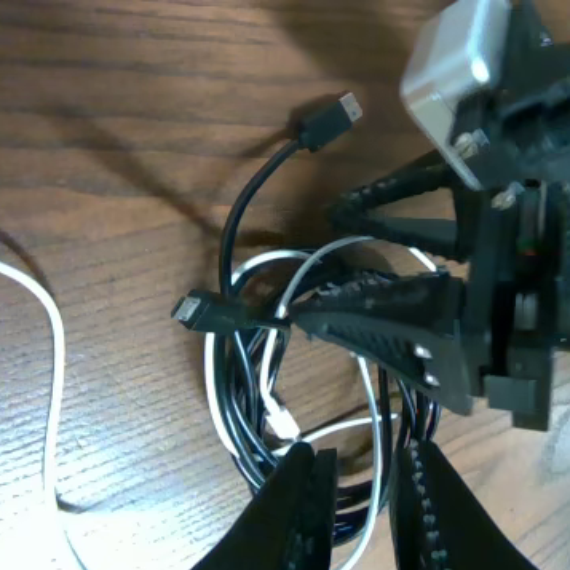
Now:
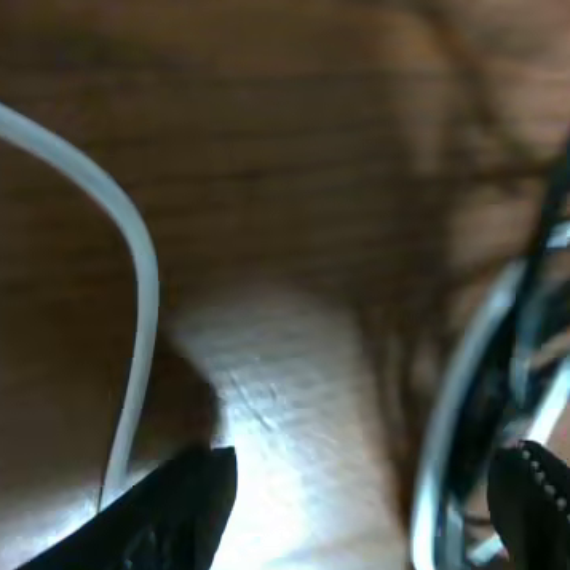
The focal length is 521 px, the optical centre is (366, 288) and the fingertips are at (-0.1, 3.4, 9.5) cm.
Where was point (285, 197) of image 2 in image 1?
[128, 287]
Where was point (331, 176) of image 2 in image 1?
[149, 274]
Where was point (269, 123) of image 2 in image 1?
[114, 256]
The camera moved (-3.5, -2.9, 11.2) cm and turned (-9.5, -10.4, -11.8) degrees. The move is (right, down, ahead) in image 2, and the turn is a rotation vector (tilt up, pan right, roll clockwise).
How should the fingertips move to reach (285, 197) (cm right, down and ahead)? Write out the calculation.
Same point in image 1: (128, 287)
Lens distortion: too large to triangulate
Depth by eye ≈ 9.4 cm
Right of the camera = (x − centre x) × depth ÷ focal length = (285 − 366) × 9.4 ÷ 521 = -1.5 cm
Down from the camera = (y − centre y) × depth ÷ focal length = (197 − 288) × 9.4 ÷ 521 = -1.6 cm
From the fingertips = (right, down, depth) − fingertips = (-1.5, -1.6, 9.4) − (-0.1, 3.4, 9.5) = (-1.4, -5.0, -0.1) cm
Between the fingers? no
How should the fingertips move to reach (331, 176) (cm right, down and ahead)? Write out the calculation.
Same point in image 1: (149, 274)
Lens distortion: too large to triangulate
Depth by eye ≈ 9.7 cm
Right of the camera = (x − centre x) × depth ÷ focal length = (331 − 366) × 9.7 ÷ 521 = -0.7 cm
Down from the camera = (y − centre y) × depth ÷ focal length = (176 − 288) × 9.7 ÷ 521 = -2.1 cm
From the fingertips = (right, down, depth) − fingertips = (-0.7, -2.1, 9.7) − (-0.1, 3.4, 9.5) = (-0.6, -5.5, 0.2) cm
Between the fingers? no
